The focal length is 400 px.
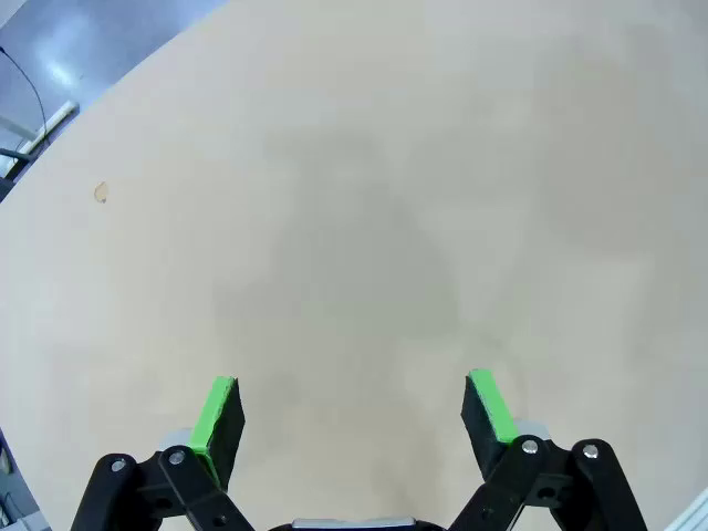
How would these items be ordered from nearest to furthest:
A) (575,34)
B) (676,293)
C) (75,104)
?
(676,293) < (575,34) < (75,104)

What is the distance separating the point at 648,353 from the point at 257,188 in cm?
30.7

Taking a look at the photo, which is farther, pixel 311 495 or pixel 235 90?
pixel 235 90

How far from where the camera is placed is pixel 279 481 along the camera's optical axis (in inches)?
9.78

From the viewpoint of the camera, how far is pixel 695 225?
23.3 centimetres

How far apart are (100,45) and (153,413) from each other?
1965 millimetres

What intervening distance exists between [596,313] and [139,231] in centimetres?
34.0

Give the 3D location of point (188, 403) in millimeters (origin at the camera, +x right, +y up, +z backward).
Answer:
(-117, -93, -262)

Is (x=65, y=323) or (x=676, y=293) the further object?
(x=65, y=323)

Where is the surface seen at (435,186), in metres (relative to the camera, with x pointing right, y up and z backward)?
(0.055, 0.058, -0.260)

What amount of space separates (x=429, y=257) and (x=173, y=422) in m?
0.218

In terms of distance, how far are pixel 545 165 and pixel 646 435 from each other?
21.3 cm

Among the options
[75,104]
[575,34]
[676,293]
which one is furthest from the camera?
[75,104]

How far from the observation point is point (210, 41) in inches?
11.74

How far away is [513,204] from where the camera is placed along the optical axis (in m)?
0.253

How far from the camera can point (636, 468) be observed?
218mm

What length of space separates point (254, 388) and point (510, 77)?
11.51 inches

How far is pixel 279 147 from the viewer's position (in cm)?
27.6

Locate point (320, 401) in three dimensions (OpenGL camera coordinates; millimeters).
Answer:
(-21, -83, -252)

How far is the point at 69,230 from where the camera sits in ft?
0.961

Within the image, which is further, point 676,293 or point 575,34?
point 575,34

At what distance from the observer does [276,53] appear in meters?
0.288

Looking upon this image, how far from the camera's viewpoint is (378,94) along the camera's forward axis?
27.3 centimetres
